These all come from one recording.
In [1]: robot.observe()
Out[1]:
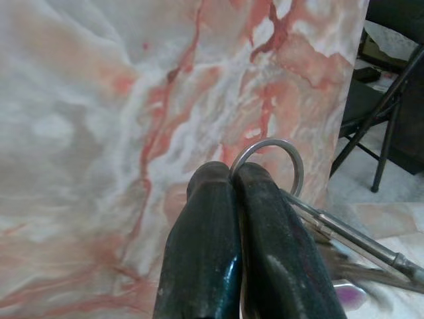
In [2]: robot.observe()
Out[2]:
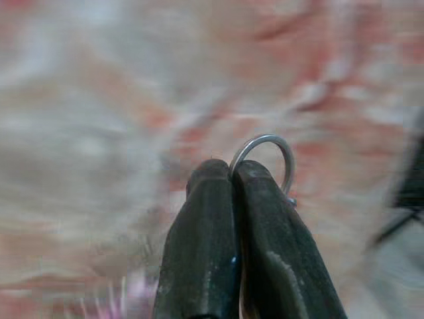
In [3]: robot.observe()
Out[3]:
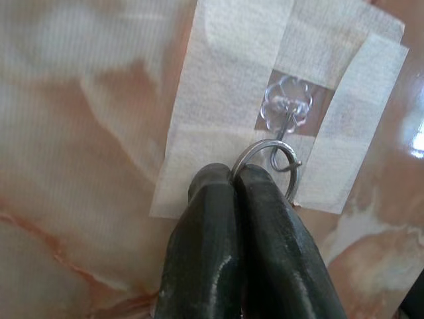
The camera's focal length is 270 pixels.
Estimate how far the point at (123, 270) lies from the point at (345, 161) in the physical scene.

117 mm

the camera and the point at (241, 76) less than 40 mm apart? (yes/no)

No.

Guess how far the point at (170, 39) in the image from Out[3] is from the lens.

87 mm, roughly.

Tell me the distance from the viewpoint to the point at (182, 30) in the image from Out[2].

That's 185 mm.

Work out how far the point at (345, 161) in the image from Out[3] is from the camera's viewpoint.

I'd say 134 mm.

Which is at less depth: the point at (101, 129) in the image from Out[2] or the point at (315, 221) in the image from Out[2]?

The point at (101, 129) in the image from Out[2] is closest.

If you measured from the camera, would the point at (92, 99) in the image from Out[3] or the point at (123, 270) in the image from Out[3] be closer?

The point at (92, 99) in the image from Out[3] is nearer the lens.

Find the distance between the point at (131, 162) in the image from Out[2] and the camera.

Roughly 228 mm from the viewpoint.

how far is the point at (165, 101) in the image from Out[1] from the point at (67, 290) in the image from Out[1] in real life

228 mm

